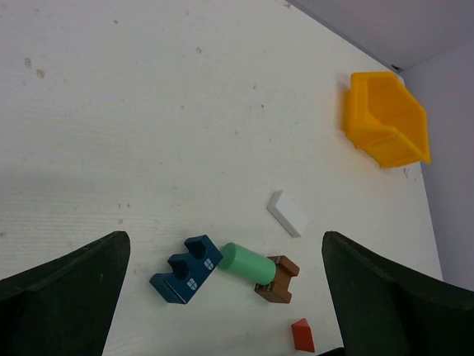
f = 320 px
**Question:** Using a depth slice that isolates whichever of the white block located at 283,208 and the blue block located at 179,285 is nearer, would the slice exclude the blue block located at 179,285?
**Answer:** no

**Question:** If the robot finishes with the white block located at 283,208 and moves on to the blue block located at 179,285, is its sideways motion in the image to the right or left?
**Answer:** left

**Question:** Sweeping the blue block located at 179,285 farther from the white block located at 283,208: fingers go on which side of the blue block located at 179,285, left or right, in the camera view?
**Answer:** right

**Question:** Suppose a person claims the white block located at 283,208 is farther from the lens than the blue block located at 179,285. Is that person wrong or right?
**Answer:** right

